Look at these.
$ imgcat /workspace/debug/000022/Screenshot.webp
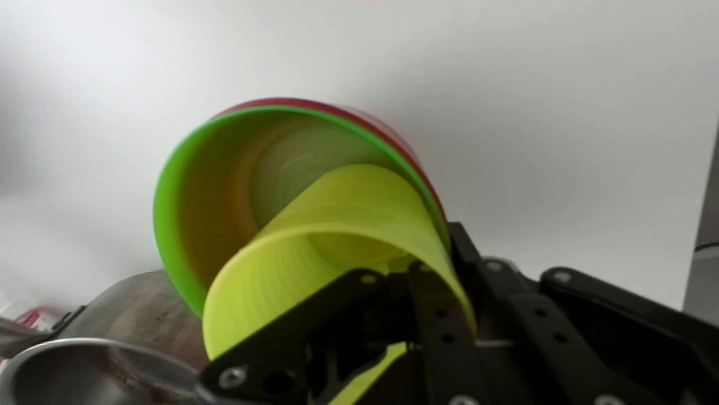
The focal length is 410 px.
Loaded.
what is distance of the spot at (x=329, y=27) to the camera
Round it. about 21 centimetres
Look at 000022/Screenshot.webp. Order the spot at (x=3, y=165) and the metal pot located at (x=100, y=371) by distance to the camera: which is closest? the spot at (x=3, y=165)
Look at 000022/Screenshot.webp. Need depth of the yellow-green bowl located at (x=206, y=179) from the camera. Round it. about 20 centimetres
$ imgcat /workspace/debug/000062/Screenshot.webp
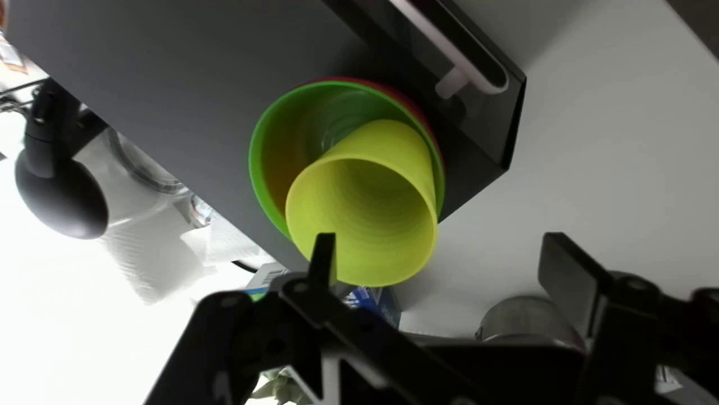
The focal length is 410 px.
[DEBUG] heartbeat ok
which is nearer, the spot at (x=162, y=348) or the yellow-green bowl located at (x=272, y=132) the yellow-green bowl located at (x=272, y=132)
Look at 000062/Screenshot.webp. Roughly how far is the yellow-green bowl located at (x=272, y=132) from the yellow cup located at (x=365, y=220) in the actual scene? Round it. about 9 centimetres
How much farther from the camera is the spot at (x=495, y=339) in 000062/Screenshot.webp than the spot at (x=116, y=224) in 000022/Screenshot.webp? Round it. 25 centimetres
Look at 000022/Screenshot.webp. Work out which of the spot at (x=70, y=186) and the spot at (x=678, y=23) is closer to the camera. the spot at (x=678, y=23)
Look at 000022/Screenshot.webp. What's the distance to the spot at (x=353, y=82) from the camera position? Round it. about 22 centimetres
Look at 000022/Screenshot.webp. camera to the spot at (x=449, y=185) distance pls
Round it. about 24 centimetres
